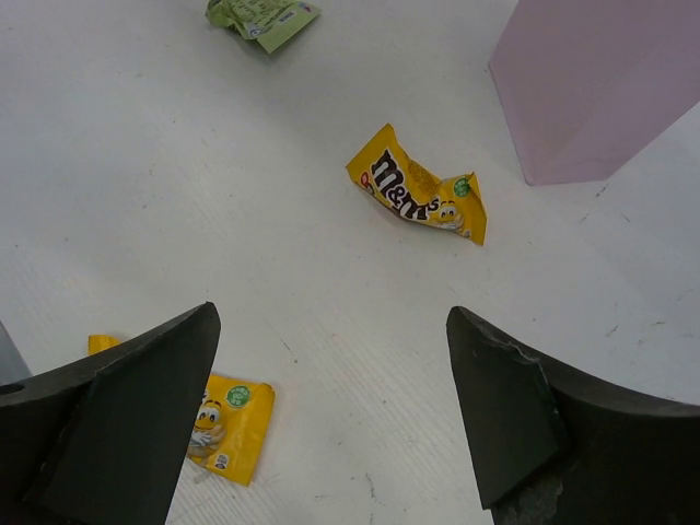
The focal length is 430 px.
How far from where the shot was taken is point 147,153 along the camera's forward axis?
14.94 inches

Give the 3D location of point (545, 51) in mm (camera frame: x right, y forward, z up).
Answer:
(157, 342, 175)

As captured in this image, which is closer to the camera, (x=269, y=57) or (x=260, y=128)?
(x=260, y=128)

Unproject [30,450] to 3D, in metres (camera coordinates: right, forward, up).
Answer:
(-0.048, 0.063, -0.027)

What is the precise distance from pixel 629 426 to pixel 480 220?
1.017ft

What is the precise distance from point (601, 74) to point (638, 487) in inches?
12.20

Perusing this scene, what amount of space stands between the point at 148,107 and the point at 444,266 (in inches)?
12.16

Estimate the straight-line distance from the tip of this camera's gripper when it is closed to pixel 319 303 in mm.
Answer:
193

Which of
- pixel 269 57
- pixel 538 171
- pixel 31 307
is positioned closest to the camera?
pixel 31 307

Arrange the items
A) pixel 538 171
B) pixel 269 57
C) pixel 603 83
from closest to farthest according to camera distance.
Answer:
pixel 603 83 → pixel 538 171 → pixel 269 57

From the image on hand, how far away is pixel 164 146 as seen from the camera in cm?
38.3

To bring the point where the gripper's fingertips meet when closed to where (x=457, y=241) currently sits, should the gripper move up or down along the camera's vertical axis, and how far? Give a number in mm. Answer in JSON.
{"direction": "up", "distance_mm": 40}

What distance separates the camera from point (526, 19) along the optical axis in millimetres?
363

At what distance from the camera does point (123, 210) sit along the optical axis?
14.13 inches

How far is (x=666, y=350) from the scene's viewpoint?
345 mm

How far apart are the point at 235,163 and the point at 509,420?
13.51 inches

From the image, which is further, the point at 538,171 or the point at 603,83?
the point at 538,171

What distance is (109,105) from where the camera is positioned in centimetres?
39.5

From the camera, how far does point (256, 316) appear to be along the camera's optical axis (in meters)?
0.33

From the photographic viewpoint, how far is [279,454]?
0.985 feet

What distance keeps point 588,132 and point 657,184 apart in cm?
14.1

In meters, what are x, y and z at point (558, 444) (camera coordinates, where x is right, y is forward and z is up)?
(0.035, 0.072, -0.030)

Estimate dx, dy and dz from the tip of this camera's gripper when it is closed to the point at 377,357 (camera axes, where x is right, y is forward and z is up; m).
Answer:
(0.027, 0.179, -0.051)

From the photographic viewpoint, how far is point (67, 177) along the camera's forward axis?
36.6 centimetres

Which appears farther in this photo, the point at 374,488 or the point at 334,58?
the point at 334,58

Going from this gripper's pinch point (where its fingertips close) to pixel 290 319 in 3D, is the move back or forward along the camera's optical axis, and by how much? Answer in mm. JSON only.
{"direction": "forward", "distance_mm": 185}

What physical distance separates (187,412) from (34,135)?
1.263ft
